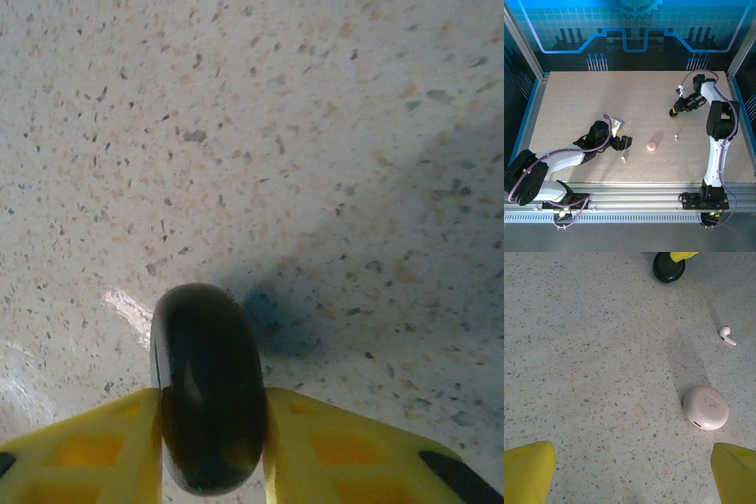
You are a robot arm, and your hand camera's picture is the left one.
From the wrist cam's viewpoint, getting the tool on the round black plastic puck located at (208, 388) means going up.
The z-distance from the camera to the round black plastic puck located at (208, 388) is three inches.
